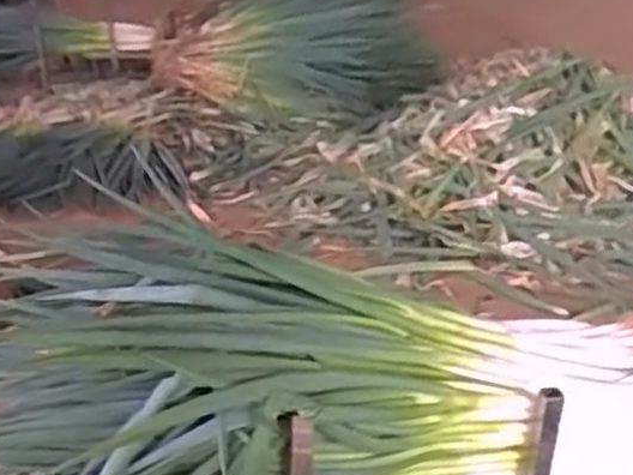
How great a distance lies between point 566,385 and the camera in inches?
42.00

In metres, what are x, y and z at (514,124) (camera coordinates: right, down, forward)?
(0.535, -0.303, 2.318)

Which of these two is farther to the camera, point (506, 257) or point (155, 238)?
point (506, 257)

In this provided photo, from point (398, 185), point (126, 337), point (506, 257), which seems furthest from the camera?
point (398, 185)

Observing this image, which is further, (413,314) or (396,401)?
(413,314)

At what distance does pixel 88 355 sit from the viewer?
2.857 ft

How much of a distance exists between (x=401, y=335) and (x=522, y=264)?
1179 millimetres

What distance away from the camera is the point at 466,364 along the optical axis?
1018 mm

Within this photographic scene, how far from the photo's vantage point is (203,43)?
2874mm

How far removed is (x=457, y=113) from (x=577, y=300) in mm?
675

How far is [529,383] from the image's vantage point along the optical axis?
1.040m

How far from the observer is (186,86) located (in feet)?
9.337

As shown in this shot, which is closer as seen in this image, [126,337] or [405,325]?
[126,337]

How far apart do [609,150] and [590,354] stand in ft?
4.316

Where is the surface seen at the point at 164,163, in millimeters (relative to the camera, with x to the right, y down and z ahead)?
(-429, -206, 2355)

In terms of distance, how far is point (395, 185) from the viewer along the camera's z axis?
2369mm

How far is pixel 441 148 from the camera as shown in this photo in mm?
2362

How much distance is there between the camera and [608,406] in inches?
42.24

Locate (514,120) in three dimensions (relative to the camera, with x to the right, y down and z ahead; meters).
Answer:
(0.536, -0.313, 2.321)

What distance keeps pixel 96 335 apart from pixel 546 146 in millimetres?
1680

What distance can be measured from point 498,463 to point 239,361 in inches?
14.95

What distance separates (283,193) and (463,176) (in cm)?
50.6

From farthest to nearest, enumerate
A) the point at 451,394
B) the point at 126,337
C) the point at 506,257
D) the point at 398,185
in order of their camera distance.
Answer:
1. the point at 398,185
2. the point at 506,257
3. the point at 451,394
4. the point at 126,337
